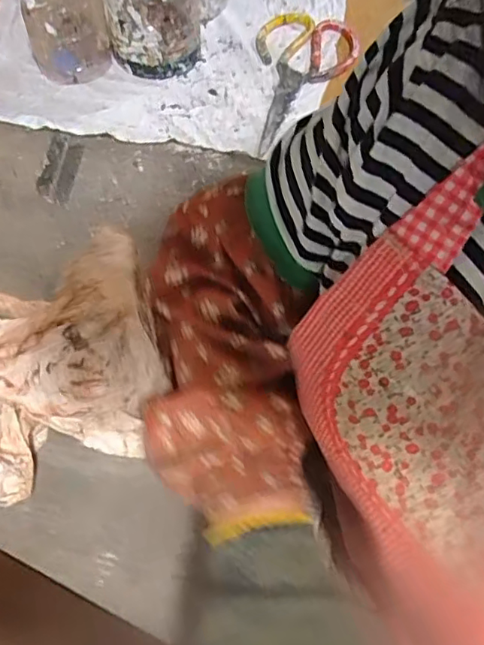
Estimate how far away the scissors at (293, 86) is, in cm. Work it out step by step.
Opposite edges: (358, 47), (256, 151)
Physical size across the line of sight ≈ 16.5 cm
Size in pixels = √((358 - 256)² + (151 - 47)²) = 146 px
Focal length ≈ 550 px
Distance from the camera = focal length · physical size / size in pixels = 550 · 16.5 / 146 = 62.2 cm
